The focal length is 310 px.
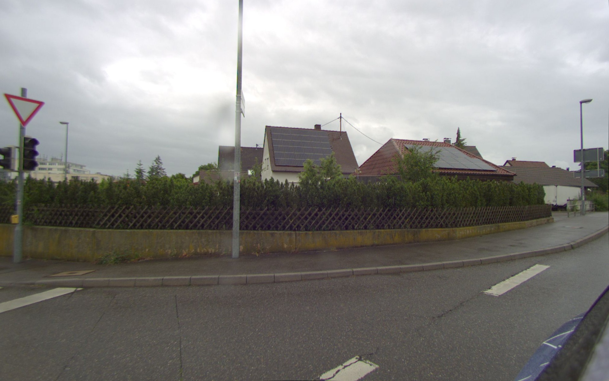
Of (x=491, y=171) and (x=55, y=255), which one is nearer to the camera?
(x=55, y=255)

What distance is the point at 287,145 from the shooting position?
106ft

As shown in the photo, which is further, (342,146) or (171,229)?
(342,146)

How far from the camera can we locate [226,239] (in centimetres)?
775

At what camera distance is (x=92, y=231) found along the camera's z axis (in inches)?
306

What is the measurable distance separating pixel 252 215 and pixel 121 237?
10.7 ft

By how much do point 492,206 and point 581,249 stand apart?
2822 mm

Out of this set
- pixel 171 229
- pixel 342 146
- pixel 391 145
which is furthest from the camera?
pixel 342 146

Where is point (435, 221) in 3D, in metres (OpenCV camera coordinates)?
(4.05, 1.00, 9.41)

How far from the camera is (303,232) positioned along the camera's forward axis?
25.7 ft

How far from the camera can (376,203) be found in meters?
8.89

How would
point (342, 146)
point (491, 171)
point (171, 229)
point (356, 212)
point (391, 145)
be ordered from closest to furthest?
point (171, 229) < point (356, 212) < point (491, 171) < point (391, 145) < point (342, 146)

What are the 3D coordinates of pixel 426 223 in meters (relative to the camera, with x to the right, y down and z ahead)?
(3.67, 1.01, 9.18)

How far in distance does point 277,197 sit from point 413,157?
8.25 metres

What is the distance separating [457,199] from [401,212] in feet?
7.65

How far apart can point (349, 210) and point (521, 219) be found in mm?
8104

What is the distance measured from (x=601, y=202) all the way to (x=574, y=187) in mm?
2317

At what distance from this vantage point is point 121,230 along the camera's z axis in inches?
306

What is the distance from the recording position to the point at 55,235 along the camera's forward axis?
26.8 ft

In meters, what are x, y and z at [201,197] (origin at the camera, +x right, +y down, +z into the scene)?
(-2.54, 0.25, 8.12)

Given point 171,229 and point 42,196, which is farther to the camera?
point 42,196

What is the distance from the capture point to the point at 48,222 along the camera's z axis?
8958 mm

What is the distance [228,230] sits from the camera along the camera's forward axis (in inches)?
306
